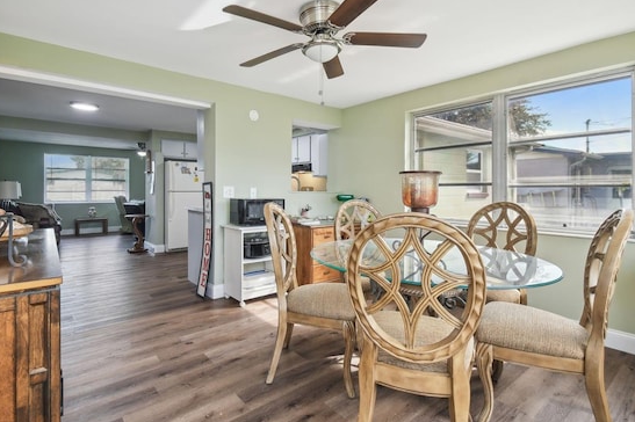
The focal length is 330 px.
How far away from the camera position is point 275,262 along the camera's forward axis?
2.05 meters

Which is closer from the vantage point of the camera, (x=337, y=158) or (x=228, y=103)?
(x=228, y=103)

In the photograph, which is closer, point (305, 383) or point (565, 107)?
point (305, 383)

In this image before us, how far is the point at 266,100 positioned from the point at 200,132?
0.90 m

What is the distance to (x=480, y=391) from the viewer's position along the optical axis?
203cm

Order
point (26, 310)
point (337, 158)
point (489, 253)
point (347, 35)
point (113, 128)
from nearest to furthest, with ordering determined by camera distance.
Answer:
1. point (26, 310)
2. point (347, 35)
3. point (489, 253)
4. point (337, 158)
5. point (113, 128)

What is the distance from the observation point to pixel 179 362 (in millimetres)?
2259

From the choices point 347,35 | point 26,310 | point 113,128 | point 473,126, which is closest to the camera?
point 26,310

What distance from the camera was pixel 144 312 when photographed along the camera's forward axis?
314 cm

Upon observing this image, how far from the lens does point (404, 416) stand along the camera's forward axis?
1791 mm

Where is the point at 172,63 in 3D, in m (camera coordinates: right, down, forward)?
(-1.39, -1.42, 3.01)

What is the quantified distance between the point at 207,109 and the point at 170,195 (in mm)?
3029

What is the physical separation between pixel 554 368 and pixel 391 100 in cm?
332

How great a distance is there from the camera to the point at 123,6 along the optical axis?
2046 mm

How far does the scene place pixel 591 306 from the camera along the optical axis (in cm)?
161

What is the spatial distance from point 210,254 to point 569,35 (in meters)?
3.78

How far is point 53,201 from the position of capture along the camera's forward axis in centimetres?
812

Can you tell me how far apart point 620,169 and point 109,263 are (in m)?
6.32

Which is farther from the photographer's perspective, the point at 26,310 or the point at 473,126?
the point at 473,126

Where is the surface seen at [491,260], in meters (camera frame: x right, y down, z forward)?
(1.09, 0.31, 2.15)

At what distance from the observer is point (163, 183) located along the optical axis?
6225 millimetres

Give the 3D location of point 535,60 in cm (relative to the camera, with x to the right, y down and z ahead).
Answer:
(193, -134, 296)

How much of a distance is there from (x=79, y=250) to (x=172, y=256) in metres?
1.98
